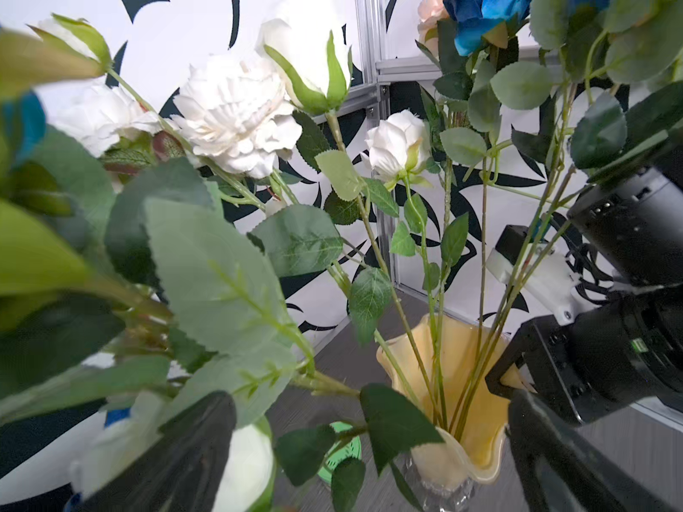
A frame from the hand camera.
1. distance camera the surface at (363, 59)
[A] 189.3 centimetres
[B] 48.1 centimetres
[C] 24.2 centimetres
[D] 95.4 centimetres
B
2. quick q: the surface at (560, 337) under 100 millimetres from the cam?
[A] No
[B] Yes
A
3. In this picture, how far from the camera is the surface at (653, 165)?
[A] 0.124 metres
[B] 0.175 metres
A
